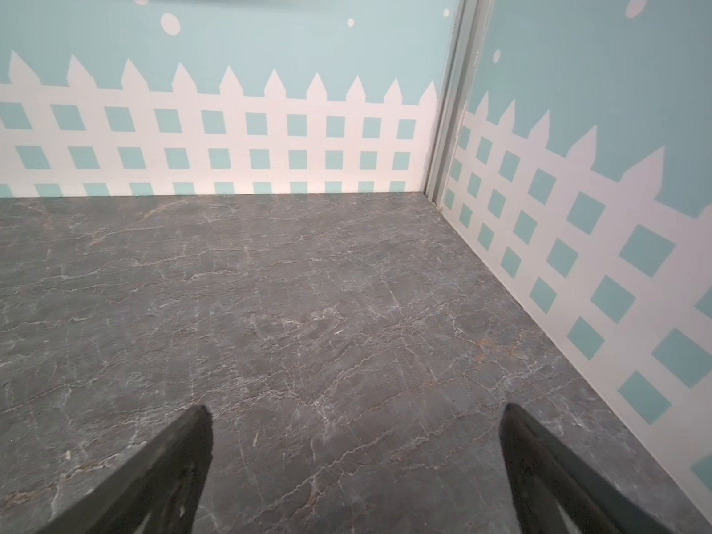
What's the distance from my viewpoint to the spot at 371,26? 0.409 metres
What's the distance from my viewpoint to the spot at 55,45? 0.352 metres
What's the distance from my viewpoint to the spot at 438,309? 0.300 metres
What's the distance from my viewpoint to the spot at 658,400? 0.246 metres
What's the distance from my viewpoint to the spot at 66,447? 0.182 metres
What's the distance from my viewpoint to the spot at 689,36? 0.203 metres
